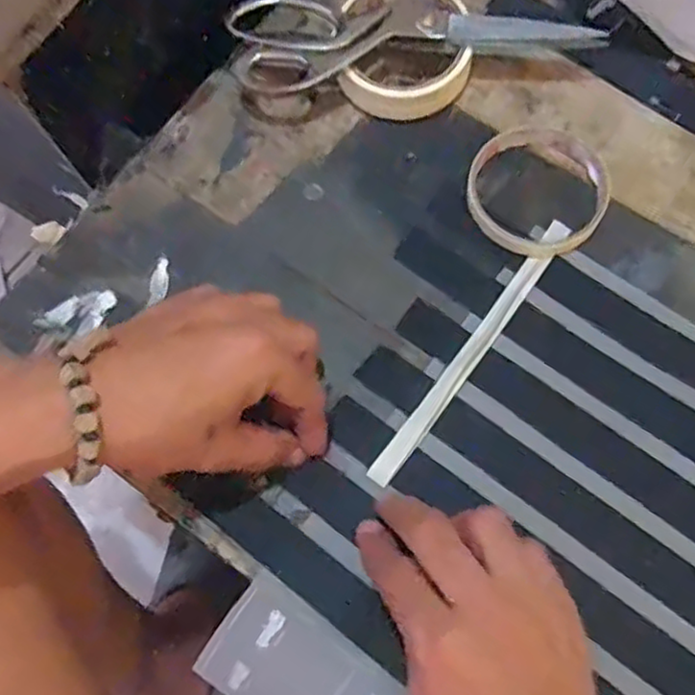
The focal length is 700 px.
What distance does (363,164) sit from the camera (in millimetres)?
447

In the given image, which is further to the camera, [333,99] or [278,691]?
[333,99]

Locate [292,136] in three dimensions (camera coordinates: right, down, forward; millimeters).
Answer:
(-35, -136, 458)

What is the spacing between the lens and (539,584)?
1.013 ft

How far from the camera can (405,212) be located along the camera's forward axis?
1.426 feet

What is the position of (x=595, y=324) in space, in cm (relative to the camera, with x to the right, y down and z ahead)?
(14.5, -1.3, 40.8)

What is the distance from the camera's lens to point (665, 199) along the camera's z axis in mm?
427

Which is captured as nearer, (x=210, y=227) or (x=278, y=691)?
(x=278, y=691)

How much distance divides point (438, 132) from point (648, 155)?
13.2 cm

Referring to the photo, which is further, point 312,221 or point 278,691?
point 312,221

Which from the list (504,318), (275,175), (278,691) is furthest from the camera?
(275,175)

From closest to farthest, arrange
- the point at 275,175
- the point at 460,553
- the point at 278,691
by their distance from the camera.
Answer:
1. the point at 460,553
2. the point at 278,691
3. the point at 275,175

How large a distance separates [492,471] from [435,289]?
0.11 metres

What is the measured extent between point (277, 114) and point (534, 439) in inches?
10.32

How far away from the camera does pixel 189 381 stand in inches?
11.43

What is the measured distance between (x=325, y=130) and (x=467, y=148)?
0.302ft

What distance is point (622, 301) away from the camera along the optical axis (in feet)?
1.34

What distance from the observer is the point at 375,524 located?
0.35 m

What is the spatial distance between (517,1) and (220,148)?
0.22 meters

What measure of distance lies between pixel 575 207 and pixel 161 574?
1.749 feet

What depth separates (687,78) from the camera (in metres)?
0.45

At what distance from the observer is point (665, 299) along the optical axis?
0.40 m

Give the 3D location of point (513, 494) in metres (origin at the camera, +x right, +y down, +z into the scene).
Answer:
(0.097, 0.086, 0.409)
